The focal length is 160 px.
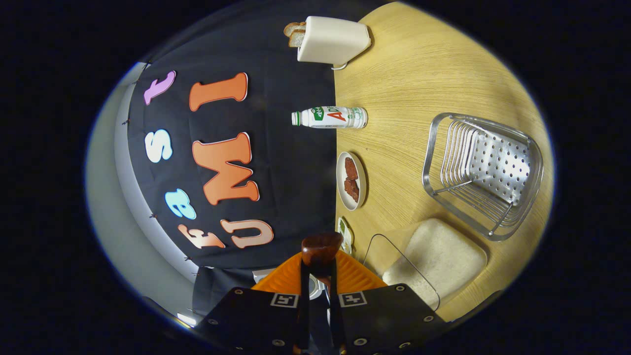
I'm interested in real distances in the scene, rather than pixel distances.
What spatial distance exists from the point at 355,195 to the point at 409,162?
264 mm

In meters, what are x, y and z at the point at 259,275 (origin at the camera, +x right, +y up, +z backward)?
(-0.179, -0.332, -0.380)

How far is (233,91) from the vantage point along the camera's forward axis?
20.04 inches

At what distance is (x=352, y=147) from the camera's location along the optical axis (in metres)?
0.517

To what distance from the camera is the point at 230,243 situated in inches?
35.65

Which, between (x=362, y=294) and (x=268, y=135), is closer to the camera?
(x=362, y=294)

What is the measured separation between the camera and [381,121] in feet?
1.045

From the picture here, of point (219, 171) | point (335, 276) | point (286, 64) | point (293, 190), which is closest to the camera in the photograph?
point (335, 276)

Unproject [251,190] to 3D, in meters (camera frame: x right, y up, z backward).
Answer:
(-0.338, -0.055, -0.758)

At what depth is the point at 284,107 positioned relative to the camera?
0.607 metres

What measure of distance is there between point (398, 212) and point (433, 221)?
122mm

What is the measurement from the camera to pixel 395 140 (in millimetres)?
287

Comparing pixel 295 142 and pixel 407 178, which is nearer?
pixel 407 178

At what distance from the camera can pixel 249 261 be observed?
40.34 inches

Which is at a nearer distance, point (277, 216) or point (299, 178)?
point (299, 178)

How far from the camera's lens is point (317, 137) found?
0.712 metres

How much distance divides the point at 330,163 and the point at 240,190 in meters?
0.484

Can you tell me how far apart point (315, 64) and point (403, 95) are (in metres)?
0.539

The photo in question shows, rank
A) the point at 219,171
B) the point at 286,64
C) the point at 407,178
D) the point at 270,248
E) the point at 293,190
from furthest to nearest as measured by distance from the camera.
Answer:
the point at 270,248 > the point at 293,190 > the point at 219,171 > the point at 286,64 > the point at 407,178

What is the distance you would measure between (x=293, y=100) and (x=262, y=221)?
755mm

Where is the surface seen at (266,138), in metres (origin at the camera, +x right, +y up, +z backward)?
(-0.227, 0.215, -0.658)

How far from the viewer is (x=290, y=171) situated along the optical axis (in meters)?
0.766

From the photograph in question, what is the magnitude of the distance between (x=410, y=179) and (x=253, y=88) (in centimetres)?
69.0
